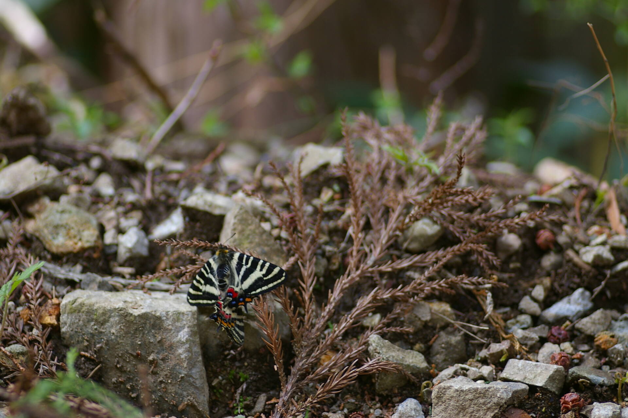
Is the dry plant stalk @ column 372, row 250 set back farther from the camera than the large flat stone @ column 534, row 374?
yes
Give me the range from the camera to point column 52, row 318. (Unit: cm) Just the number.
35.2
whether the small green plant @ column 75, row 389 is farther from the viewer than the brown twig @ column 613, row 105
no
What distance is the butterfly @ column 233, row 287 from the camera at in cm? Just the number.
33.7
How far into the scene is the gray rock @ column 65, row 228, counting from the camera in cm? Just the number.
39.8
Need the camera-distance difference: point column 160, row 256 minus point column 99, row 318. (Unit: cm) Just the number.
6.3
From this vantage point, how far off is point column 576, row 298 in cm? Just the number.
38.4
